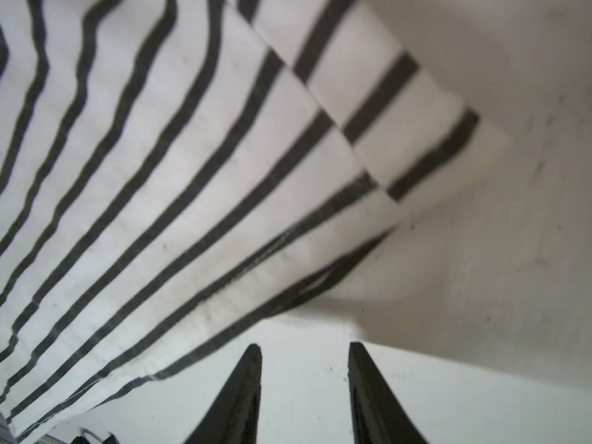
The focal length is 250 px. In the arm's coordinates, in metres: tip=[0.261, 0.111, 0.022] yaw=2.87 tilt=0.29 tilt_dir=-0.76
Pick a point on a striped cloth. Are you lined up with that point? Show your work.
Striped cloth: pixel (188, 153)
Where the gripper would land: (309, 328)
Offset right in the picture: about -0.040 m
Offset up in the picture: about 0.071 m
Picture right, in the arm's axes = (cos(yaw), sin(yaw)) = (cos(2.87), sin(2.87)) = (-0.963, 0.268)
Picture up, in the arm's axes = (-sin(yaw), cos(yaw)) = (-0.268, -0.963)
Move = offset right * picture right + offset up * picture up = -0.040 * (-0.963, 0.268) + 0.071 * (-0.268, -0.963) = (0.019, -0.079) m
Target = tip + move = (0.261, 0.111) + (0.019, -0.079) = (0.280, 0.032) m
Distance to move = sqrt(0.019^2 + (-0.079)^2) = 0.081 m
Lined up (within 0.02 m)? 0.081 >= 0.02, so no
